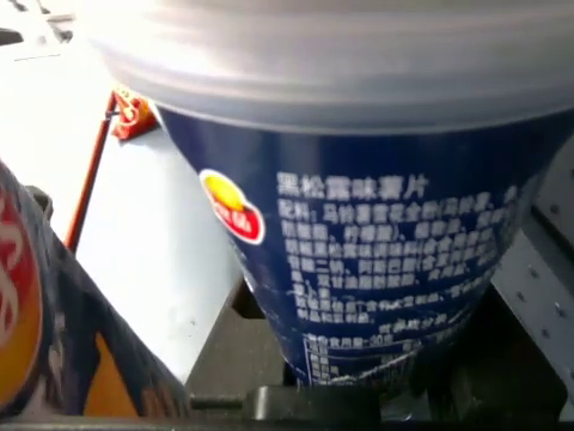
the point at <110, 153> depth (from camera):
38.0 centimetres.
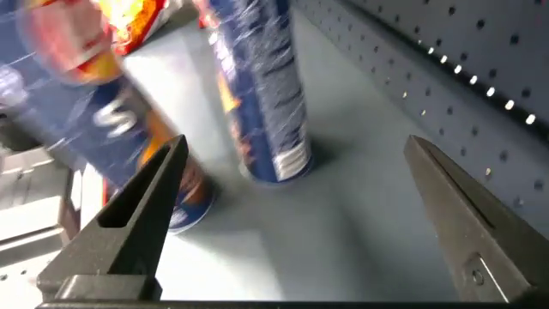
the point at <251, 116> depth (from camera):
18.9 centimetres.
